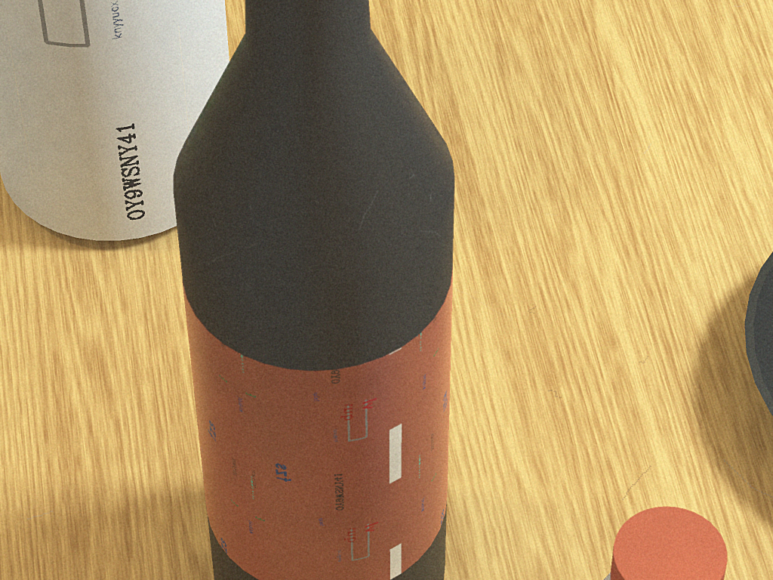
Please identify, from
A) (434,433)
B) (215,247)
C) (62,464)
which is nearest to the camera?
(215,247)

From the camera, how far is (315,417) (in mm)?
664

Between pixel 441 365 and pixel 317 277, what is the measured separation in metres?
0.076

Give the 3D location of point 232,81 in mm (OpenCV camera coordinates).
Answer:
(-39, -53, 612)

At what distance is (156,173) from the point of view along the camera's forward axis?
0.852m

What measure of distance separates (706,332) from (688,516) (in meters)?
0.219

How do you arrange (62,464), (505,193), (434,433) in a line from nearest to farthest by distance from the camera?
(434,433) < (62,464) < (505,193)

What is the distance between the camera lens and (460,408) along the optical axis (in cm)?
83.0

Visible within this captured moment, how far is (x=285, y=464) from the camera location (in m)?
0.683

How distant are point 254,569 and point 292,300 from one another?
0.135 m

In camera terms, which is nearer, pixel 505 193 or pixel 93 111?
pixel 93 111

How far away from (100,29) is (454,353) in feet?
0.554

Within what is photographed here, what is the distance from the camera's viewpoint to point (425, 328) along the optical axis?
0.659 metres

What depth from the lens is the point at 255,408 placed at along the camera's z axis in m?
0.668

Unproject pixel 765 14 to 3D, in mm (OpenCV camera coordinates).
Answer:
(151, -110, 958)

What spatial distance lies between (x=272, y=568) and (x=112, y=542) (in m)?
0.087

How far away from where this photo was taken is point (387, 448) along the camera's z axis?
68.5 centimetres

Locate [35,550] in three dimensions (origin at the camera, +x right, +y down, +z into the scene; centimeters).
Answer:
(-11.6, 8.6, 79.2)

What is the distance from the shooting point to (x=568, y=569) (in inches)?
30.96

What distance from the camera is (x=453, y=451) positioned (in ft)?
2.683

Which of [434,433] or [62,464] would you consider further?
[62,464]

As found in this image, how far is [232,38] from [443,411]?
291 mm

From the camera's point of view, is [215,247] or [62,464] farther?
[62,464]
